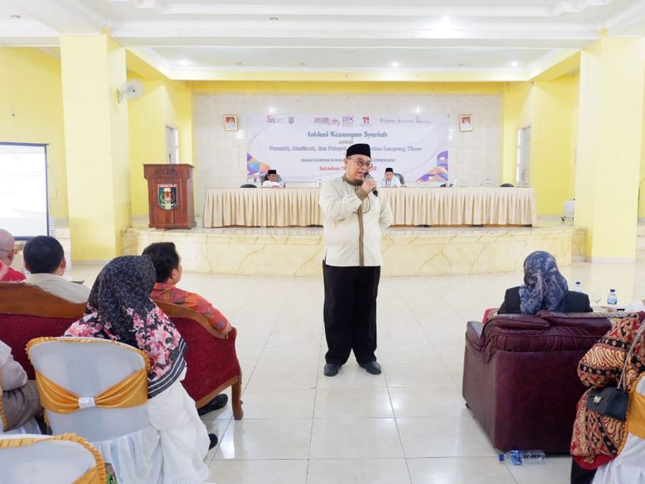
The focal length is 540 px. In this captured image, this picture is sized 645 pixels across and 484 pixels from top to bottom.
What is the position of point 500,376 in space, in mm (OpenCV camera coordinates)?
(766, 579, 2290)

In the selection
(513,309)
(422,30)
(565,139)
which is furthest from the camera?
(565,139)

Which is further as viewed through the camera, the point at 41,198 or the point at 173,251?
the point at 41,198

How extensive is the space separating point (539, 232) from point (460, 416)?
5377 millimetres

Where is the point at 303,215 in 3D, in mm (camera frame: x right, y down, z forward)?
(-285, -412, 8522)

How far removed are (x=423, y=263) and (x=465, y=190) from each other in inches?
77.6

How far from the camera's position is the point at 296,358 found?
12.8 ft

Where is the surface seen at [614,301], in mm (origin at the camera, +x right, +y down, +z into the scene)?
(2004, 408, 3629)

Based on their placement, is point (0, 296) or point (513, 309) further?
point (513, 309)

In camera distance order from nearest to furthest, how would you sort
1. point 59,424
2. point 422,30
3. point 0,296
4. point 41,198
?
point 59,424 < point 0,296 < point 41,198 < point 422,30

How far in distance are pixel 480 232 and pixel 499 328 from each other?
5.39m

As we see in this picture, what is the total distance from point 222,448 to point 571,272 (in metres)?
6.14

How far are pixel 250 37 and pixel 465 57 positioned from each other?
4312mm

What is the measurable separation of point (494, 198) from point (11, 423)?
24.8 feet

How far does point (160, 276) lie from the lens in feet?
8.29

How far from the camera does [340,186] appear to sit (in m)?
3.37

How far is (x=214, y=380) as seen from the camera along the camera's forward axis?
2.64 metres

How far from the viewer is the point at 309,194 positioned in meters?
8.50

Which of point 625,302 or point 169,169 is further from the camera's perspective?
point 169,169

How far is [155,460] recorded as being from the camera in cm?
203

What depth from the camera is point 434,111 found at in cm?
1222

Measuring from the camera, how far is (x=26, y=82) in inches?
359

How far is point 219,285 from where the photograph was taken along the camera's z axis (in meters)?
6.61
